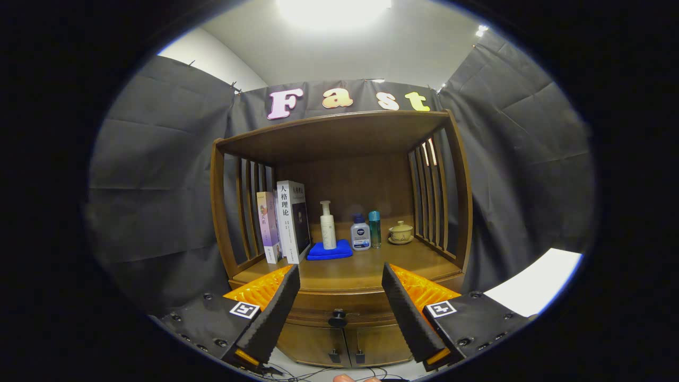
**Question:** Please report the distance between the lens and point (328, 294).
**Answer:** ~29 centimetres

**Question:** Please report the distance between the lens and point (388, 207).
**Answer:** ~63 centimetres

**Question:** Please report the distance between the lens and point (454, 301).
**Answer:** ~6 centimetres

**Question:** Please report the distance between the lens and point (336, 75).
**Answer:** ~174 centimetres

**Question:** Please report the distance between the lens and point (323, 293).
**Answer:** ~29 centimetres

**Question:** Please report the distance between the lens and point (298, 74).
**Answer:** ~174 centimetres

